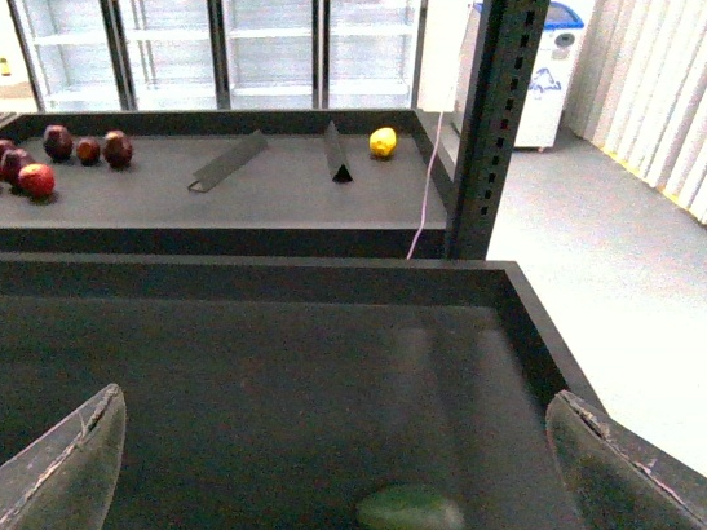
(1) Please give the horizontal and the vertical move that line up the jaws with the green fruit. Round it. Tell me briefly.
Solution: Just 10 centimeters to the right and 33 centimeters down.
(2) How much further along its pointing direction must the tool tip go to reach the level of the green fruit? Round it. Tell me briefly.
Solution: Around 22 centimeters to go.
